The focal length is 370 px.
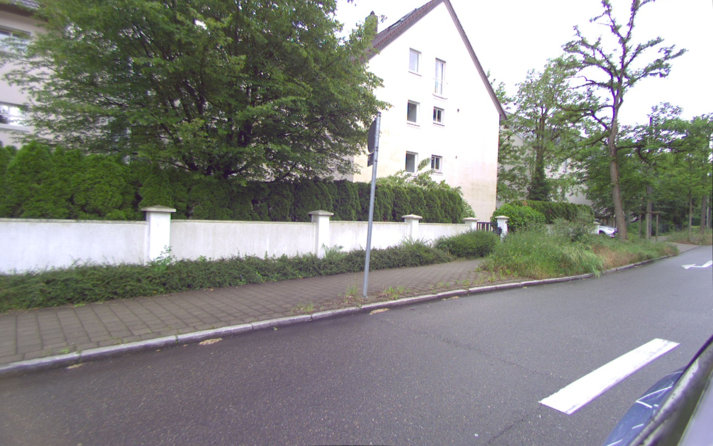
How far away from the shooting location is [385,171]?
18891 mm

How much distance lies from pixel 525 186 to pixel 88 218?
35548 mm

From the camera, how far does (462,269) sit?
9.87 metres

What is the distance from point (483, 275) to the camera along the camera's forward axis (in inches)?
344

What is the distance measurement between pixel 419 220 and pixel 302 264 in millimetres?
5157

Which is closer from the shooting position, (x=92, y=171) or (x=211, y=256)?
(x=92, y=171)

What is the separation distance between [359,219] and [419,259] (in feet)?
7.18

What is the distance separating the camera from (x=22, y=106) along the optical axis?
791 cm

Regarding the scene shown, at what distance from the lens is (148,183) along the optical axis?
291 inches

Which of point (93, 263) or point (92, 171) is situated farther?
point (92, 171)

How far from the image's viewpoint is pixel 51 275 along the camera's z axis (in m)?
5.64

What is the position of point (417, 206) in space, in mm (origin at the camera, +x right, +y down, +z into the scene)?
(2359, -404, 13117)

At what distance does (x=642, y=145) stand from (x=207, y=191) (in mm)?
18797

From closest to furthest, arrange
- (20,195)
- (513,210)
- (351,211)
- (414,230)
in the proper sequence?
(20,195)
(351,211)
(414,230)
(513,210)

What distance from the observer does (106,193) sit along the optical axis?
6.79m

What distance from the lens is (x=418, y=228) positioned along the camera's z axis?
1243 cm

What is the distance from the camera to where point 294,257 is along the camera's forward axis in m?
9.14

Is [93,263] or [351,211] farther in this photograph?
[351,211]

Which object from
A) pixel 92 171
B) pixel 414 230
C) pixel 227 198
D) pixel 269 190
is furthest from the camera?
pixel 414 230

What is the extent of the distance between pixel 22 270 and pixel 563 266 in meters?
11.6

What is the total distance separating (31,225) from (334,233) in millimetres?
6265

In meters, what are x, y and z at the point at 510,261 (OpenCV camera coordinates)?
(4.13, 1.06, 9.61)

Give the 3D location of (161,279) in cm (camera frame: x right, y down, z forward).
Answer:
(-333, 102, 645)
